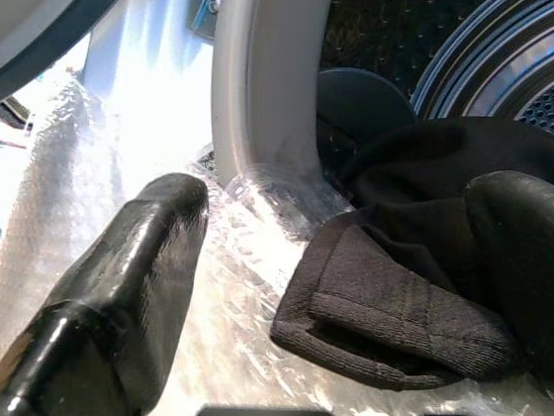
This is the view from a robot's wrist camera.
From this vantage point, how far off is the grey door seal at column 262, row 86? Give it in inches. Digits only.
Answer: 7.1
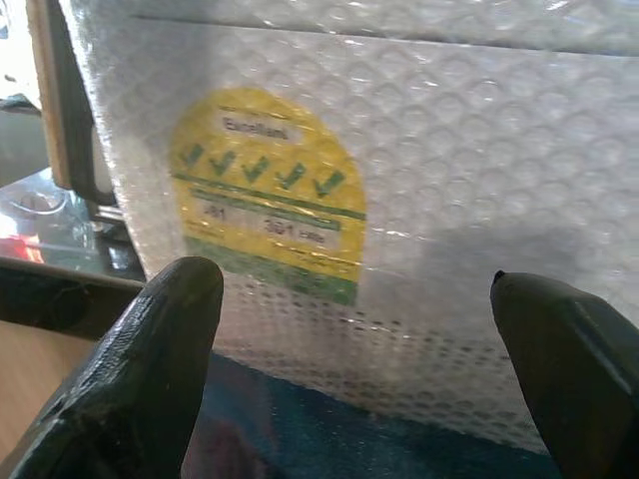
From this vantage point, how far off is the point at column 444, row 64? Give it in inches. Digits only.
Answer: 4.1
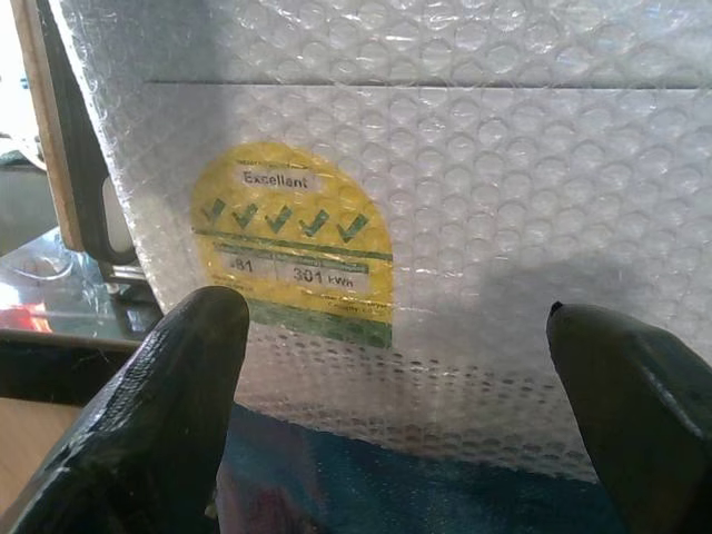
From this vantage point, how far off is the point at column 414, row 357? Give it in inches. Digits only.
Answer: 7.2
